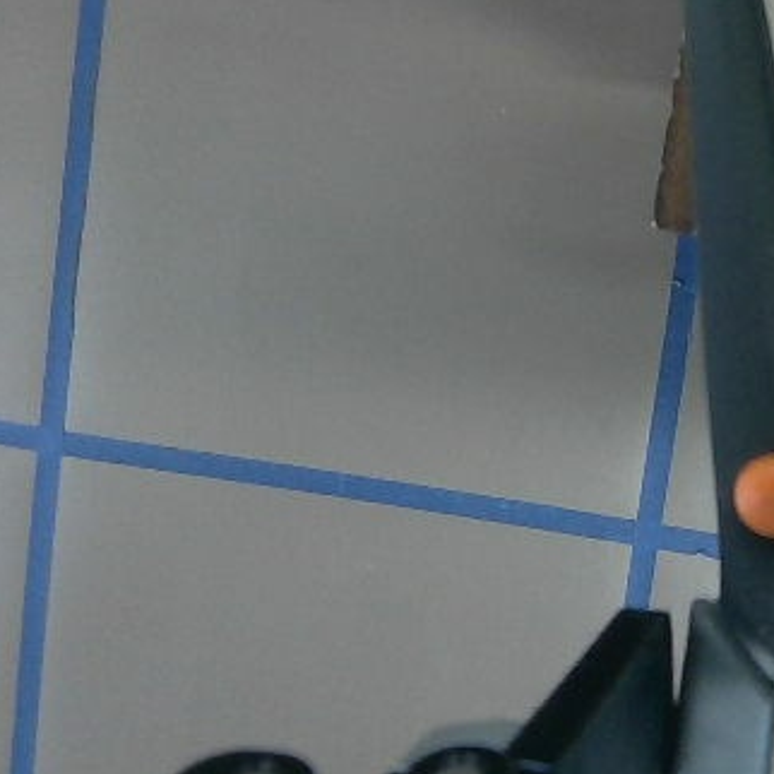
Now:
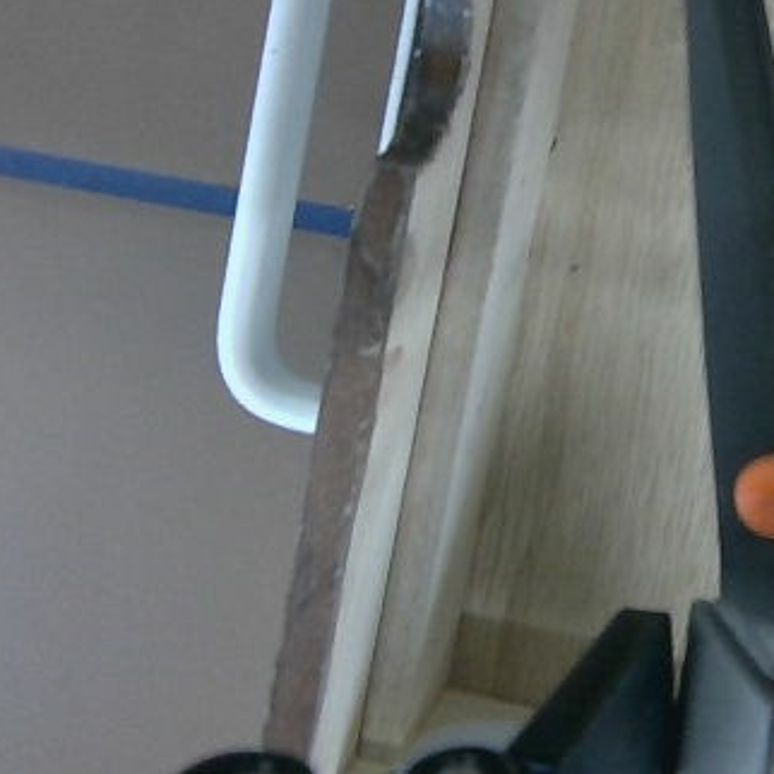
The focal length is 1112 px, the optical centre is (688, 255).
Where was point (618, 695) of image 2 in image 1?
on the gripper
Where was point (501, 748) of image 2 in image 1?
on the gripper
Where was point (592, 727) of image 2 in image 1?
on the gripper
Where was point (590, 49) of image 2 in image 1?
out of view
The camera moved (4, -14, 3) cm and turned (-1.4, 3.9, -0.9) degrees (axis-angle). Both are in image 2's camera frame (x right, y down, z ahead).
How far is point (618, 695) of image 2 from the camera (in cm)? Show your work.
Match in image 1: it moves with the camera, so can't triangulate
Depth ≈ 12.7 cm
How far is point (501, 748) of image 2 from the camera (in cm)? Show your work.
Match in image 1: it moves with the camera, so can't triangulate
Depth ≈ 11.2 cm
